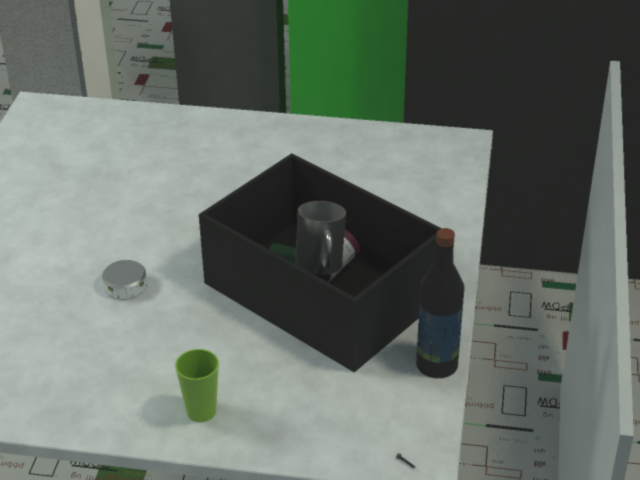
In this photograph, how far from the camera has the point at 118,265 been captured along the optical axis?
2.509 metres

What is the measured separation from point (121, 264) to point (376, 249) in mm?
496

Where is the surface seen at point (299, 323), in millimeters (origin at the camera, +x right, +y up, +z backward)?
(-37, -153, -2365)

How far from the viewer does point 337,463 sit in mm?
2158

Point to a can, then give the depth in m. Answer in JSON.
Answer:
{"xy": [124, 279], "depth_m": 2.477}

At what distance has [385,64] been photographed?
149.74 inches

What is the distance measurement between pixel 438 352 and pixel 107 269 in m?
0.675

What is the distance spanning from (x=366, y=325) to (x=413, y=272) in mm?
138

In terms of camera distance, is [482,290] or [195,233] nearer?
[195,233]

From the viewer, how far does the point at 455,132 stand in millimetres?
2919

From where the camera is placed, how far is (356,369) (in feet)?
7.628

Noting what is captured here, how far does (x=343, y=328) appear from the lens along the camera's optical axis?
7.478ft

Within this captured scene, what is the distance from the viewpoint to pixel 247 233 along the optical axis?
2547 mm

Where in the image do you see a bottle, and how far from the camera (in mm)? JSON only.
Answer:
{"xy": [440, 312], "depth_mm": 2212}

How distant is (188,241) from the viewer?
2.621 m

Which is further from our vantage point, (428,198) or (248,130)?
(248,130)

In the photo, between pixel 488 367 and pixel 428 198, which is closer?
pixel 428 198

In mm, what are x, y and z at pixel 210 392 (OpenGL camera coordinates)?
(-185, -258, -2189)

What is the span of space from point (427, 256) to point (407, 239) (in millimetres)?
96
